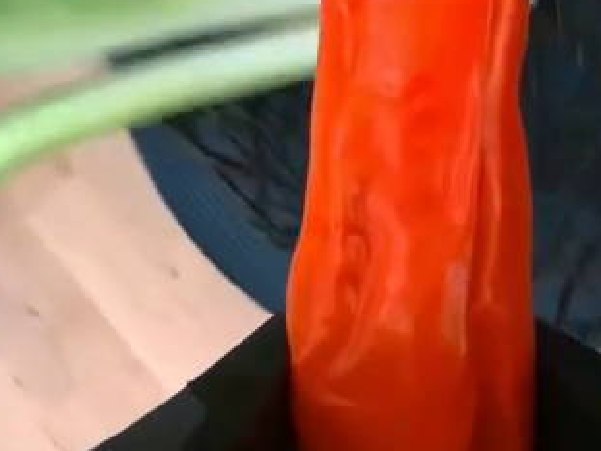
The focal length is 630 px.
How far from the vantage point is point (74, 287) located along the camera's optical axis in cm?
39.9

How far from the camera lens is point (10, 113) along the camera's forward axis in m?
0.21

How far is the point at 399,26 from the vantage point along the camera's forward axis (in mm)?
75

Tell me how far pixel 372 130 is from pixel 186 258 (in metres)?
0.31

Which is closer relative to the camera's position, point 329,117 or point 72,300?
point 329,117

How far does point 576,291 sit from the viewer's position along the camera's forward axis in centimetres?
31.5

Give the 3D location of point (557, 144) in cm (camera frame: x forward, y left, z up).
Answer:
(29.9, -12.7, 4.0)

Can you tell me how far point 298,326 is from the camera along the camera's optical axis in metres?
0.08

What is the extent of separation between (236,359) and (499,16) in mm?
55

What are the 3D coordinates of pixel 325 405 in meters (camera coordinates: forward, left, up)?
(0.079, -0.003, -0.023)

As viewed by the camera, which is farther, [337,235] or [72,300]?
[72,300]

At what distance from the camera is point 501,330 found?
7.6 centimetres

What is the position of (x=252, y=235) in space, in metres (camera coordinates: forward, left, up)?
(0.358, 0.027, -0.006)

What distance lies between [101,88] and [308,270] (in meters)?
0.15

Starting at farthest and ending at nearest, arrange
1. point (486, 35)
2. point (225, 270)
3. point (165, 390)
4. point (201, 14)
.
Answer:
point (165, 390), point (225, 270), point (201, 14), point (486, 35)

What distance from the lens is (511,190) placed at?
0.08m

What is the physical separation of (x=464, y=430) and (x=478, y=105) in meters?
0.04

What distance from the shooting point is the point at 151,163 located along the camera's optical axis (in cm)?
36.6

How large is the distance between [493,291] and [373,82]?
2.9cm

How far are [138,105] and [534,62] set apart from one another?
0.19 m

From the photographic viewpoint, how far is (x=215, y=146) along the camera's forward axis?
0.803ft

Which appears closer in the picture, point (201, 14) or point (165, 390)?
point (201, 14)

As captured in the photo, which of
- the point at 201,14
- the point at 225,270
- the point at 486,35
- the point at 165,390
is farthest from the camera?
the point at 165,390
